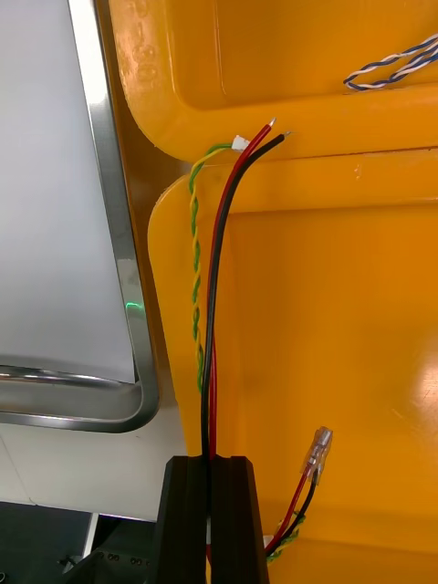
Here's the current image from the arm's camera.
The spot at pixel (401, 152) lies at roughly 11.3 cm from the camera.
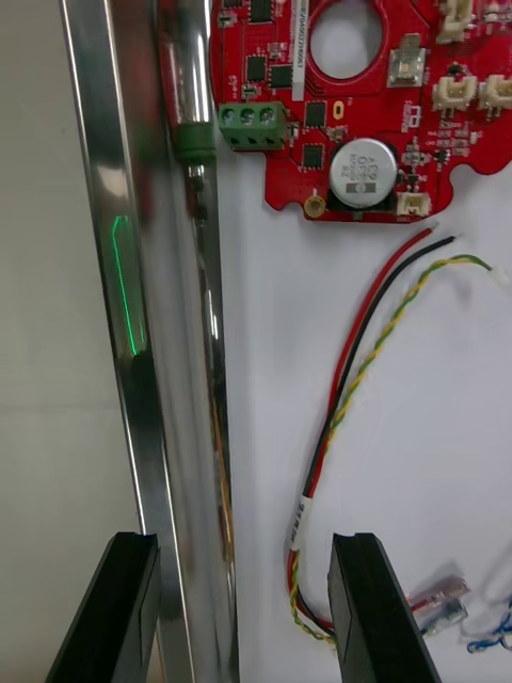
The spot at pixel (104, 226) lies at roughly 10.0 cm from the camera.
